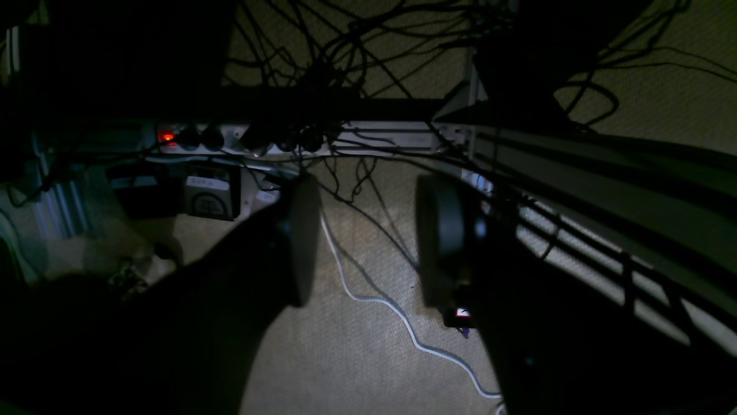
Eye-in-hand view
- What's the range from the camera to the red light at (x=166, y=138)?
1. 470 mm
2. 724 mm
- 1
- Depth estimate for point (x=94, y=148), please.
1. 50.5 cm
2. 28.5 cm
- 1
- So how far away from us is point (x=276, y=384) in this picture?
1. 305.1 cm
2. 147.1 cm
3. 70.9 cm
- 3
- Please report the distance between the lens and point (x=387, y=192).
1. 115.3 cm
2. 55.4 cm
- 2
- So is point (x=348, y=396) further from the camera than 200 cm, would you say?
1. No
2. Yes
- 1
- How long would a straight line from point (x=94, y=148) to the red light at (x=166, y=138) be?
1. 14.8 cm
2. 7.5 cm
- 1
